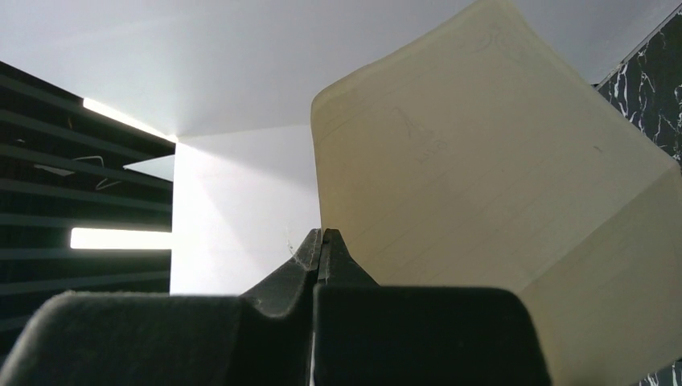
camera-to-spot at x=142, y=210 distance:
2194 millimetres
range to the spot at x=195, y=99:
695 millimetres
farthest of the spot at x=285, y=156 and the spot at x=634, y=112:
the spot at x=285, y=156
distance camera to the spot at x=6, y=133:
1561 millimetres
estimated 3D distance, the spot at x=285, y=156 to the spot at x=6, y=133:
1573 millimetres
distance from camera to the spot at x=229, y=181:
866 millimetres
